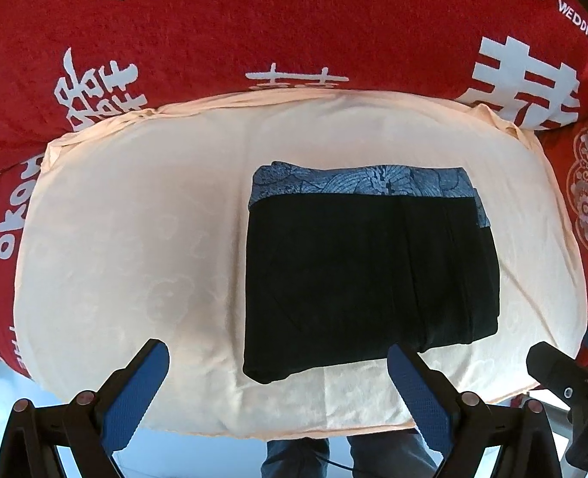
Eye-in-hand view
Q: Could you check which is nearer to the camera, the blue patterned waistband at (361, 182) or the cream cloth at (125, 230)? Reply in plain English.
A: For the blue patterned waistband at (361, 182) versus the cream cloth at (125, 230), closer to the camera is the blue patterned waistband.
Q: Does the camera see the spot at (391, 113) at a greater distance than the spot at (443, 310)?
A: Yes.
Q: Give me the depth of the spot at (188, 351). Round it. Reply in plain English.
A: In camera coordinates, the spot at (188, 351) has a depth of 0.30 m.
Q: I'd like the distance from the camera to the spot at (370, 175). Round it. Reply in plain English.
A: The distance from the camera to the spot at (370, 175) is 0.26 m.
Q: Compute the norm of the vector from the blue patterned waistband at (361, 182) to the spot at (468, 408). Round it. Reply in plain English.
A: The 3D distance between the blue patterned waistband at (361, 182) and the spot at (468, 408) comes to 0.23 m.
